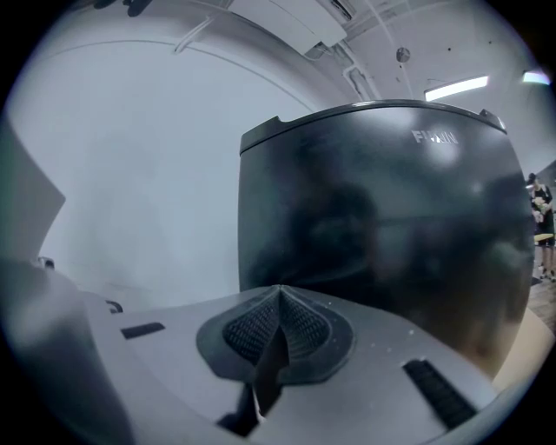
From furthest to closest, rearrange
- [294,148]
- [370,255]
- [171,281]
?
[171,281] → [294,148] → [370,255]

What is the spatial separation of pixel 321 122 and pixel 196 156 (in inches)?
16.77

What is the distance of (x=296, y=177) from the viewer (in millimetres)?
116

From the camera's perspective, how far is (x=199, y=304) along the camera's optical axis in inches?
12.56

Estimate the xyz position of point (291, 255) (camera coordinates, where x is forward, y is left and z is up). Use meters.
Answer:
(0.114, -0.009, -0.030)

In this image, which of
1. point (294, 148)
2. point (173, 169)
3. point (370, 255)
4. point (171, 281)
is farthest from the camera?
point (173, 169)

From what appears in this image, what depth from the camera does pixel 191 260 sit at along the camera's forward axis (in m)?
0.328

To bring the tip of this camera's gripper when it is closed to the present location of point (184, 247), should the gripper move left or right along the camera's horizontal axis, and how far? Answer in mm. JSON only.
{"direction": "left", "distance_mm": 268}

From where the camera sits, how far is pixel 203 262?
349 millimetres

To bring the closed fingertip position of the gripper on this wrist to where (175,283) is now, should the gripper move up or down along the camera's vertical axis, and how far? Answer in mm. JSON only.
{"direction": "down", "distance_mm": 121}

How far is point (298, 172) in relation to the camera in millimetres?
116

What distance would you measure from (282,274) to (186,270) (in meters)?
0.349

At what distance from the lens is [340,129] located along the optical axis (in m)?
0.105

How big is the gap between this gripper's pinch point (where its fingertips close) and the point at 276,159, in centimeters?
11.7

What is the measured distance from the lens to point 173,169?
31.8 centimetres

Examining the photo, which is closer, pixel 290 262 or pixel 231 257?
pixel 290 262

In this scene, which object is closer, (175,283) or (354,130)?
(354,130)

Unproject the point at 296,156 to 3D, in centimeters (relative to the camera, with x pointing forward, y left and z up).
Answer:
(11.7, -1.5, 6.2)

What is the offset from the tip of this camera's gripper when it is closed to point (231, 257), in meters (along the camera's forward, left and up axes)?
(0.298, 0.154, -0.064)

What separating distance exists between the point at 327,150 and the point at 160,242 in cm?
42.7

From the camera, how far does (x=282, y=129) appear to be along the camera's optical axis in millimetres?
123

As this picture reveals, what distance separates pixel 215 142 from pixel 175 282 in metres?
0.483

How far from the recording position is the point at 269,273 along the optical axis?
0.391 ft

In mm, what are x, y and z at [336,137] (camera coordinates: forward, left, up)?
(106, -53, 80)

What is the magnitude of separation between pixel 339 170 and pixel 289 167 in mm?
45

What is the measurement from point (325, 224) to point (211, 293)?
408mm

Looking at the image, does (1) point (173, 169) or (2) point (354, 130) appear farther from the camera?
(1) point (173, 169)
